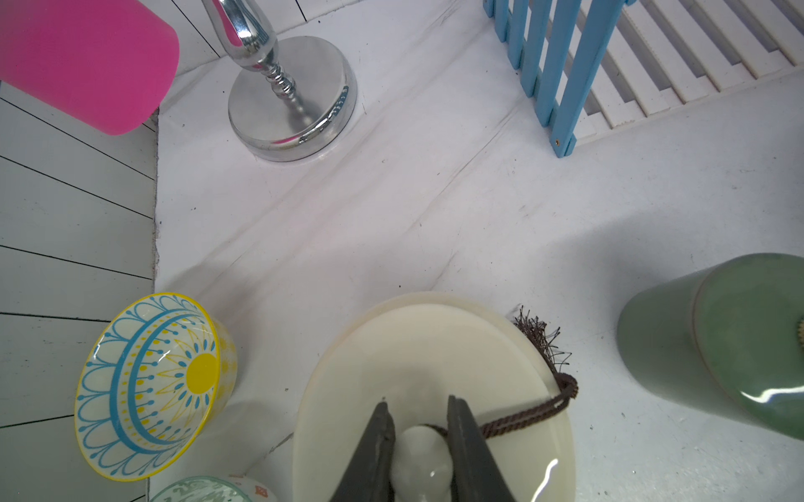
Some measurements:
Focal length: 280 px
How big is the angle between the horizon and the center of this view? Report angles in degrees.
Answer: 70 degrees
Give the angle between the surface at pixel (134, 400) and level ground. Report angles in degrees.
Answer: 64 degrees
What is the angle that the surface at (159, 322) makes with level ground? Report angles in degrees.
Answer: 64 degrees
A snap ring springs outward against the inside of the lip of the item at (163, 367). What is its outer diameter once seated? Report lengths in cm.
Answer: 11cm
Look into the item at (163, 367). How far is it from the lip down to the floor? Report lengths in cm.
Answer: 5cm
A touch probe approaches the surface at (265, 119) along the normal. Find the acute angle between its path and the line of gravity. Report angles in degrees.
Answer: 2 degrees
